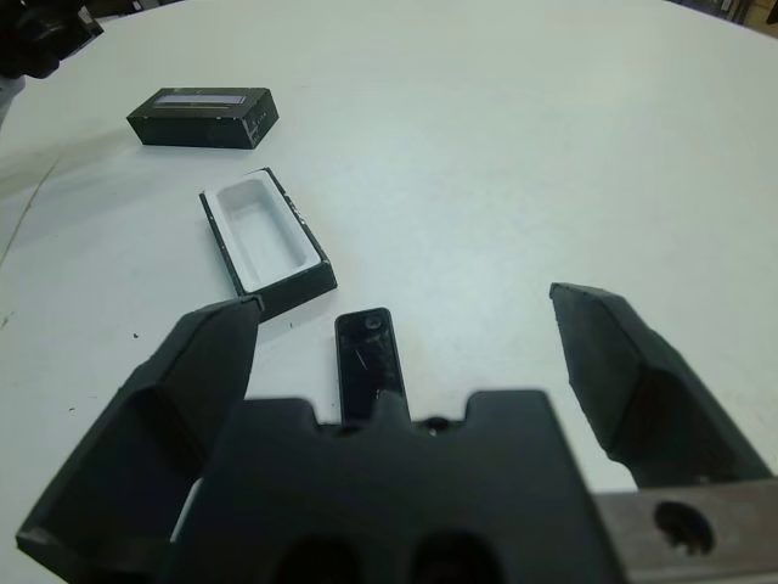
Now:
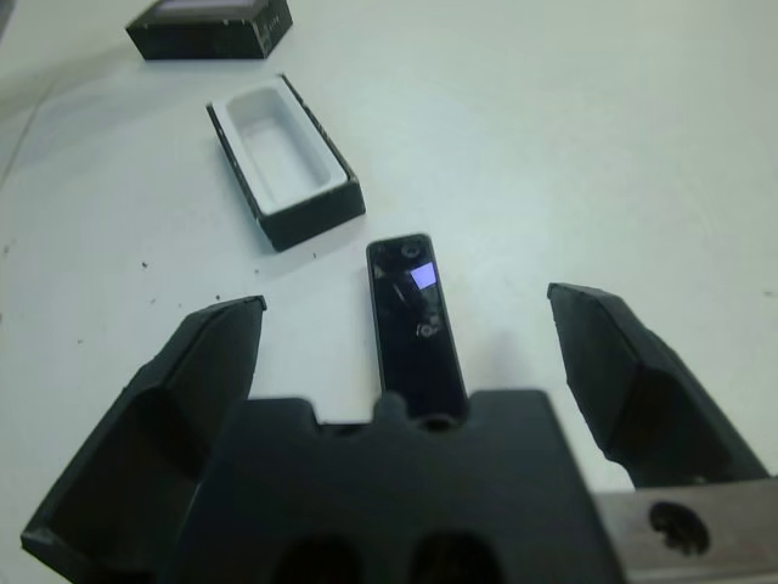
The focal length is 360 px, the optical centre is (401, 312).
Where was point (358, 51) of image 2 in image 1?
[334, 144]
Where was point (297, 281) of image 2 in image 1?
[274, 350]
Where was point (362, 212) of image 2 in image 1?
[334, 287]
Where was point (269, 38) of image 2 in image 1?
[257, 131]
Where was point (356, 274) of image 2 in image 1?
[326, 342]
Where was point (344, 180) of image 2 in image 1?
[318, 262]
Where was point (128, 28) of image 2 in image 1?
[129, 117]
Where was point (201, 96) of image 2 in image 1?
[193, 182]
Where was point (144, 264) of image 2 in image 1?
[134, 335]
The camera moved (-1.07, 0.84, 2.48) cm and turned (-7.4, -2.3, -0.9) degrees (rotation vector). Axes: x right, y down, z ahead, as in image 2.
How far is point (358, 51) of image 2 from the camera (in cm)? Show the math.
Same point in image 1: (334, 144)
Lens distortion: small
With the camera's turn undone = (334, 144) rotated by (7.4, 2.3, 0.9) degrees = (348, 84)
Shift in y = 84 - 51 = 33 px
Pixels from centre = 84 - 312 = -228 px
Depth = (focal length * move down - pixels from centre * move ahead) / shift = (360 * 0.84 - (-228) * 2.48) / 33 = (302.4 - (-565.44)) / 33 = 867.84 / 33 = 26.3 cm
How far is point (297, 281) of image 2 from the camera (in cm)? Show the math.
Same point in image 1: (274, 350)
Lens distortion: small
With the camera's turn undone = (274, 350) rotated by (7.4, 2.3, 0.9) degrees = (290, 301)
Shift in y = 301 - 281 = 20 px
Pixels from centre = 301 - 312 = -11 px
Depth = (focal length * move down - pixels from centre * move ahead) / shift = (360 * 0.84 - (-11) * 2.48) / 20 = (302.4 - (-27.28)) / 20 = 329.68 / 20 = 16.5 cm
